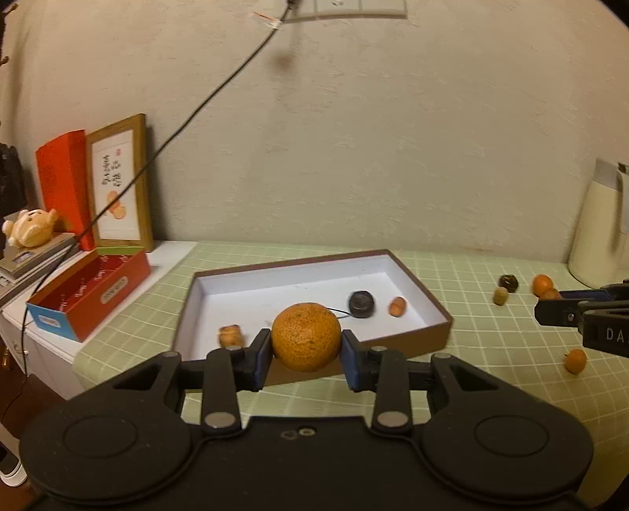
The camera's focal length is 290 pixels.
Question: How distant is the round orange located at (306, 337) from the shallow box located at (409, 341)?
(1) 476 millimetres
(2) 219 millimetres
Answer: (2)

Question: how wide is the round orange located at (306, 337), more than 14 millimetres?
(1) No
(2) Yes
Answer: (2)

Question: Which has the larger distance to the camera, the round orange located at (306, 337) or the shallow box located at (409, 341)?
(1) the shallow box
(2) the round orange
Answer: (1)

